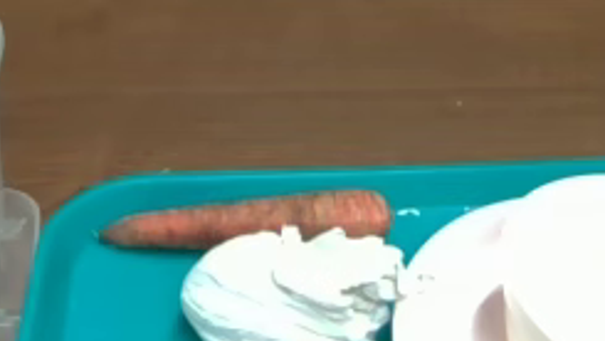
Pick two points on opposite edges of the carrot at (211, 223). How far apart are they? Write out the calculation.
Real size ≈ 12.4 cm
Edge pixels: (104, 231), (387, 211)
Apparent size = √((387 − 104)² + (231 − 211)²) = 284 px
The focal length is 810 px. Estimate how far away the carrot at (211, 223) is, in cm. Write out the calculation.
Depth = focal length × real size / apparent size = 810 × 12.4 / 284 = 35.4 cm
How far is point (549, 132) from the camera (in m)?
0.45
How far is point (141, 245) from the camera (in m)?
0.35
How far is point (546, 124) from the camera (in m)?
0.46
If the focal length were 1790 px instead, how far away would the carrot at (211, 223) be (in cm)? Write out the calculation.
Depth = focal length × real size / apparent size = 1790 × 12.4 / 284 = 78.2 cm
